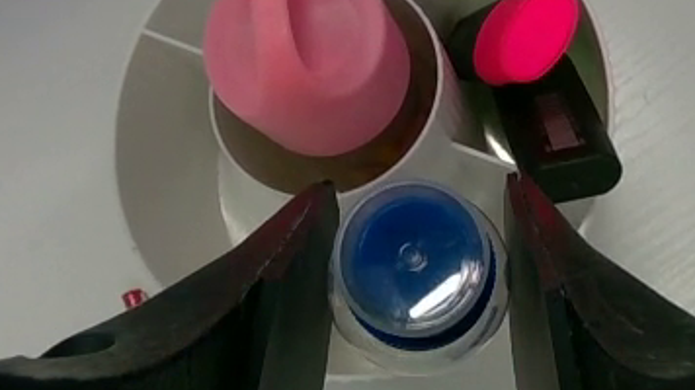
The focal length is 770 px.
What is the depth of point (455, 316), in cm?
13.3
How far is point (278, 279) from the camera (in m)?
0.096
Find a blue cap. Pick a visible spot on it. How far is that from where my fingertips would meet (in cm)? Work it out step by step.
Where the fingertips would meet: at (421, 201), depth ~ 14.9 cm
Blue cap: at (416, 262), depth ~ 14.0 cm
Forward = object depth - fingertip depth = 14.0 - 14.9 = -0.9 cm
Right of the fingertips ~ -0.1 cm
Down from the fingertips ~ 1.0 cm
Total distance = sqrt(forward**2 + right**2 + down**2) = sqrt((-0.9)**2 + (-0.1)**2 + 1.0**2) = 1.3 cm
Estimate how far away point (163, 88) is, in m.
0.248
